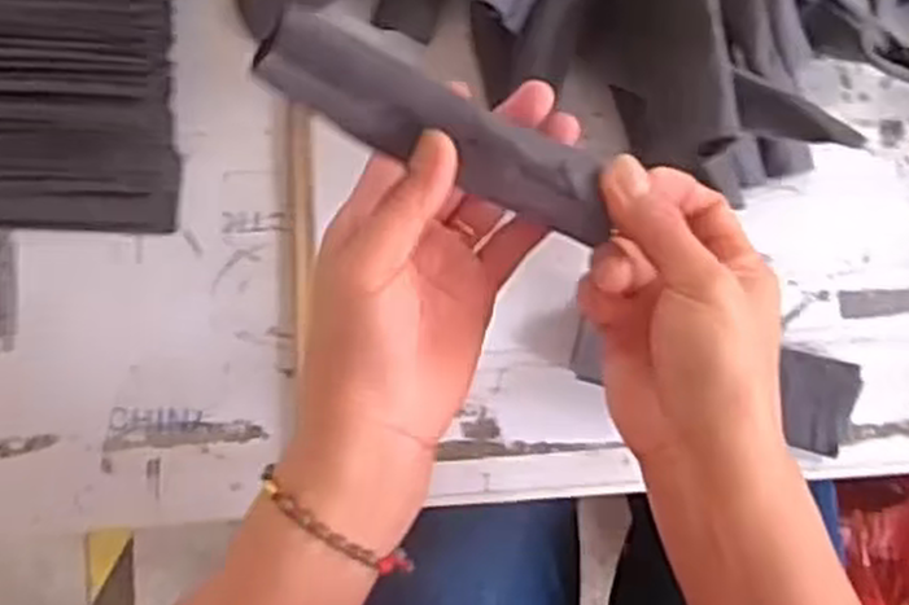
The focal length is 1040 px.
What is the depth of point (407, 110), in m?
0.388
